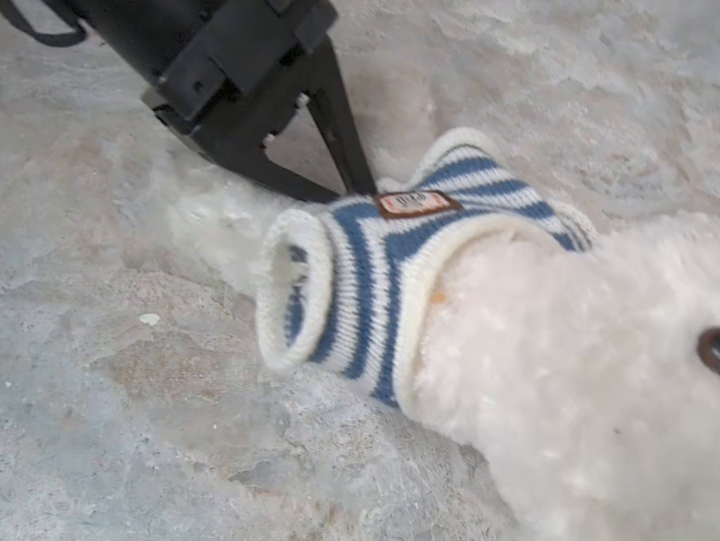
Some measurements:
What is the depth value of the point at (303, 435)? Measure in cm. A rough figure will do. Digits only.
27
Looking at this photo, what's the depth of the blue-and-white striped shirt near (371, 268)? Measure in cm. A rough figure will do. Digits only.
19
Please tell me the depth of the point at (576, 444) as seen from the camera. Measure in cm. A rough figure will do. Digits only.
14
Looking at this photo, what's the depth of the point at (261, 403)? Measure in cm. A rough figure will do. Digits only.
28
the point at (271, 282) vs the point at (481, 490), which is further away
point at (481, 490)
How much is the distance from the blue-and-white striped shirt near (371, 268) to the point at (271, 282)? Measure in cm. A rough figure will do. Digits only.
4
